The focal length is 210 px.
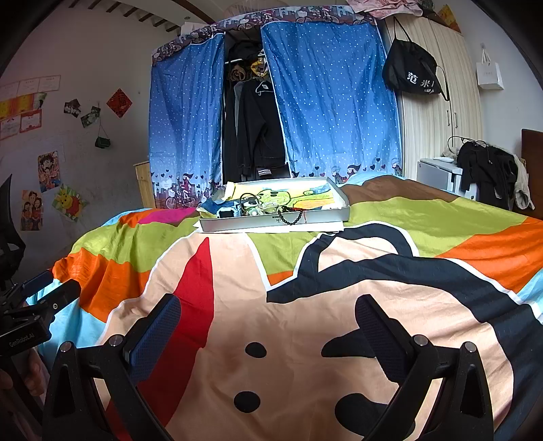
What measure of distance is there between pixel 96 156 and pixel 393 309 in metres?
2.674

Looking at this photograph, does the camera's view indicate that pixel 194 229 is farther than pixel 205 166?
No

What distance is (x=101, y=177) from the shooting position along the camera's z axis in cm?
171.6

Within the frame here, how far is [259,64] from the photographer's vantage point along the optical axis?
0.934m

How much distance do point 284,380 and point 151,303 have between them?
0.304m

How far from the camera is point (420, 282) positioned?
28.0cm

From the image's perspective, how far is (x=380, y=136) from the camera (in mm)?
872

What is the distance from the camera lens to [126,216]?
2.547ft

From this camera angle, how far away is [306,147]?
3.432ft

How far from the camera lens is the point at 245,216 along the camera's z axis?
450 millimetres

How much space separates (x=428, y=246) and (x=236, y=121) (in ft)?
3.759

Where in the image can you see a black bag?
[411, 71]

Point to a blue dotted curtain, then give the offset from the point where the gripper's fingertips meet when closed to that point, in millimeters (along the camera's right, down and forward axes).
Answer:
[332,101], offset (345, -758, 786)

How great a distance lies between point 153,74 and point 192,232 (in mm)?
1451

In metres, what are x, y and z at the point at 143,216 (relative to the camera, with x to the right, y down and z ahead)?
(-0.509, -0.080, 0.745)

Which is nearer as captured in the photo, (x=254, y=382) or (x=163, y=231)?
(x=254, y=382)

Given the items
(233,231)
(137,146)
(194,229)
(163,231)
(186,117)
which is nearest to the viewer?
(233,231)

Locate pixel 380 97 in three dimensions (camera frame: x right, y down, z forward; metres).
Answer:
(0.589, -0.728, 0.794)

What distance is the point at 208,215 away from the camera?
498 millimetres
